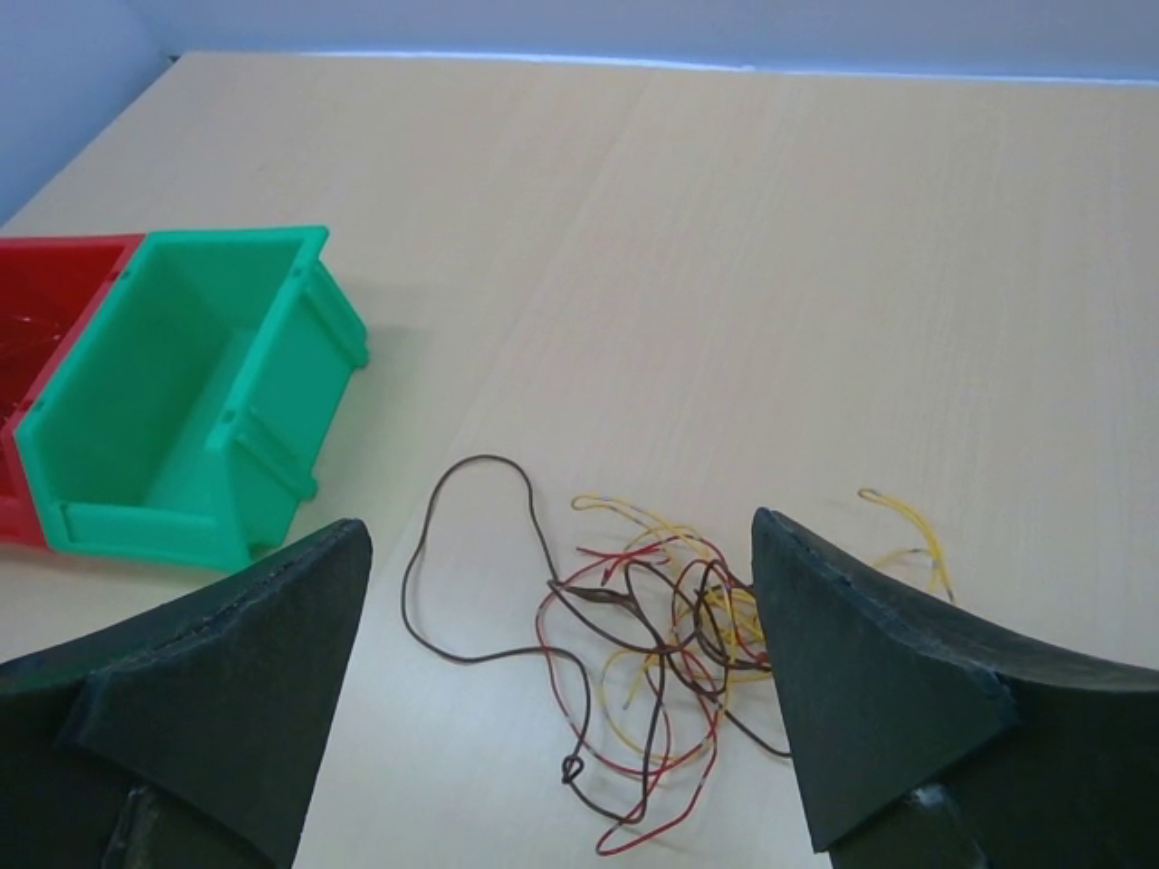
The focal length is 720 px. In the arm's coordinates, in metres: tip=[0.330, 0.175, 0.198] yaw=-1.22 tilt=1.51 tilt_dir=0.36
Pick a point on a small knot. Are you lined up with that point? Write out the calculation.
Small knot: pixel (573, 764)
Where the gripper would land if lowered vertically: (659, 738)
Offset right in the image ≈ -0.036 m
Offset up in the image ≈ -0.006 m
Image right, in the arm's axes = (cos(yaw), sin(yaw)) = (cos(-1.22), sin(-1.22)) = (0.344, -0.939)
Image up, in the arm's axes = (-sin(yaw), cos(yaw)) = (0.939, 0.344)
Move = offset right * image right + offset up * image up = -0.036 * (0.344, -0.939) + (-0.006) * (0.939, 0.344) = (-0.018, 0.032) m
Goal = tip + move = (0.330, 0.175) + (-0.018, 0.032) = (0.312, 0.207) m
Distance to move = sqrt((-0.018)^2 + 0.032^2) = 0.037 m
Lined up (within 0.02 m)? 0.037 >= 0.02, so no
